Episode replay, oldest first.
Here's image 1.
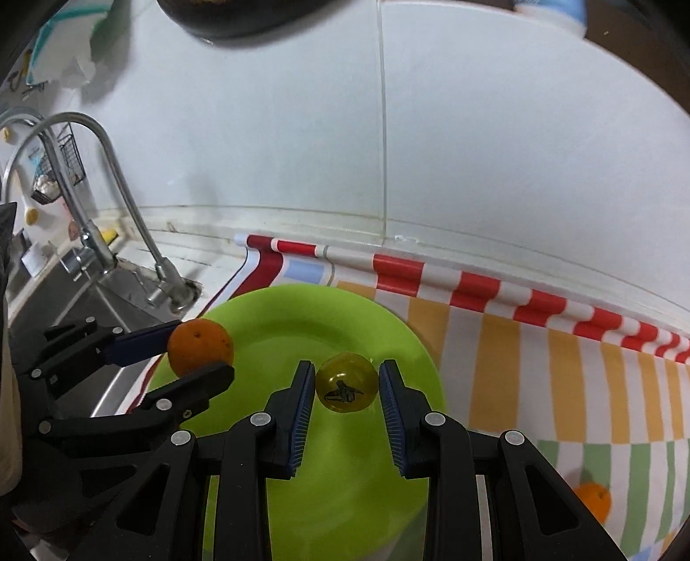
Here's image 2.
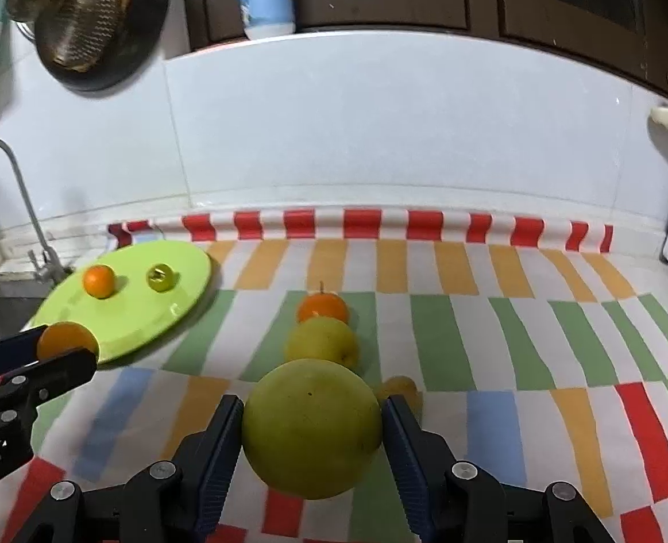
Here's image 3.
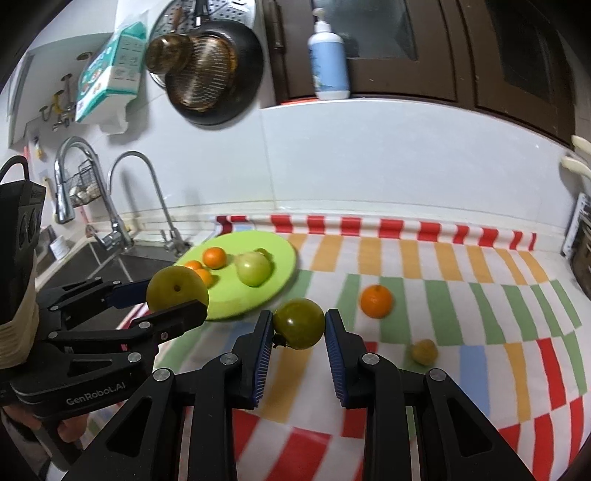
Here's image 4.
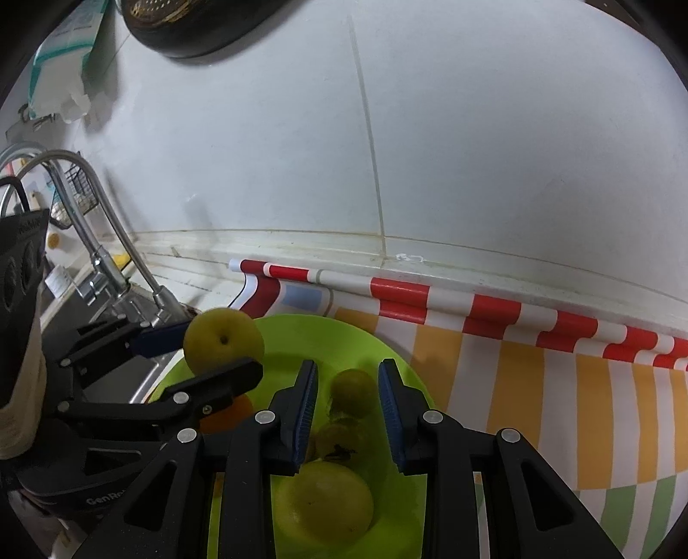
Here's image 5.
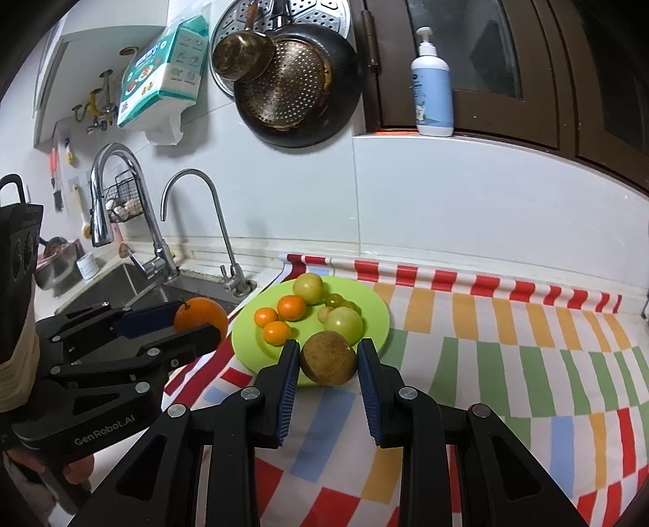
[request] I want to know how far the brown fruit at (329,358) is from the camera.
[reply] Roughly 10.8 cm
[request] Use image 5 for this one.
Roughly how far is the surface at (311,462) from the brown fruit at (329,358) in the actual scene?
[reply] Roughly 15.7 cm
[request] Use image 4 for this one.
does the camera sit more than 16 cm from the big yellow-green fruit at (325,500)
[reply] No
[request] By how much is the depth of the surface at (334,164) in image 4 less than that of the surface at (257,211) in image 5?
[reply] 31.7 cm
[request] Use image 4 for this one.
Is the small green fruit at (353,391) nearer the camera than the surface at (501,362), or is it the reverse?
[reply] The small green fruit at (353,391)
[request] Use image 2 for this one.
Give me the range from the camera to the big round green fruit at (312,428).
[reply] Roughly 9.4 cm
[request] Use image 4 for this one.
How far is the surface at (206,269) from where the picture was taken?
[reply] Roughly 30.5 cm
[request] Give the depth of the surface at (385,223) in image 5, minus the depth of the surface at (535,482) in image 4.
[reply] 35.3 cm
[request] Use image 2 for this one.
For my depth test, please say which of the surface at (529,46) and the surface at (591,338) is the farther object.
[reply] The surface at (529,46)
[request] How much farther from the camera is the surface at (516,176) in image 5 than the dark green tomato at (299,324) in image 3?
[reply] 15.8 cm
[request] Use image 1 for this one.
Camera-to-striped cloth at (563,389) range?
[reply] Roughly 15.3 cm
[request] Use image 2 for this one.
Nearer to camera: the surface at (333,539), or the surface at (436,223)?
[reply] The surface at (333,539)
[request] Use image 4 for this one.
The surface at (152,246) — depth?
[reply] Roughly 35.7 cm
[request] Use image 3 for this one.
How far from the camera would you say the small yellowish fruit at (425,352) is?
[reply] Roughly 18.6 cm
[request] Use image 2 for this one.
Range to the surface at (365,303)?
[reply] Roughly 31.8 cm
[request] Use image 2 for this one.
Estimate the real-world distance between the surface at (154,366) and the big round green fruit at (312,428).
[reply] Roughly 21.8 cm
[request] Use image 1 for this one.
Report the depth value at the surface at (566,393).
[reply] Roughly 14.9 cm
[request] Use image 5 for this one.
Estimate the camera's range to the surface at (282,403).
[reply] Roughly 7.6 cm
